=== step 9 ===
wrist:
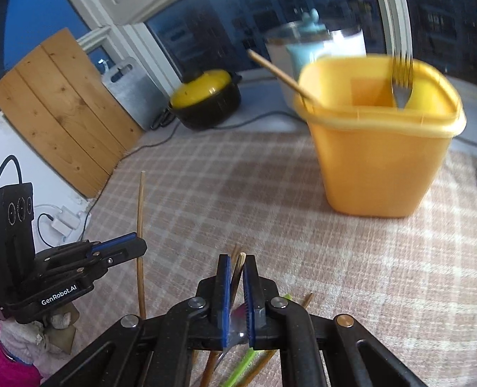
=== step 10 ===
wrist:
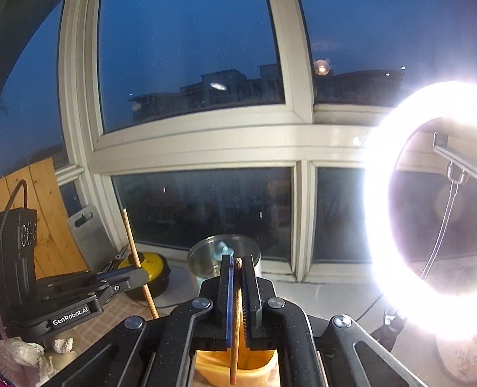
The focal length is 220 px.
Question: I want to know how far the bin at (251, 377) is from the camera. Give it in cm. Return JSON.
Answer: {"answer_cm": 21.3}

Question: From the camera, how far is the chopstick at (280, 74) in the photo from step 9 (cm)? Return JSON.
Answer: {"answer_cm": 12.5}

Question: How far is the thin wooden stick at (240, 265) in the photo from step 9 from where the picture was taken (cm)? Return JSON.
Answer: {"answer_cm": 11.0}

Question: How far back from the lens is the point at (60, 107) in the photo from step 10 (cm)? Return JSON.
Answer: {"answer_cm": 53.3}

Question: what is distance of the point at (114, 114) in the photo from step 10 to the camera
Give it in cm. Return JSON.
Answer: {"answer_cm": 57.4}

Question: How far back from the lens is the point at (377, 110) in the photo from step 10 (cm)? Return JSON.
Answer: {"answer_cm": 39.8}

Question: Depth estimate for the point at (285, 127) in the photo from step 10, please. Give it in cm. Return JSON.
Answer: {"answer_cm": 43.0}

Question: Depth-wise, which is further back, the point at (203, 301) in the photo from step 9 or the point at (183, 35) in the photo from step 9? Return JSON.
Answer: {"answer": "point at (183, 35) in the photo from step 9"}

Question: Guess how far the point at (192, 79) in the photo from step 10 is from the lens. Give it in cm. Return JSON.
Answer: {"answer_cm": 47.6}

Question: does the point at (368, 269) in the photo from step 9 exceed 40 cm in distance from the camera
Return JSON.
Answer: {"answer": false}

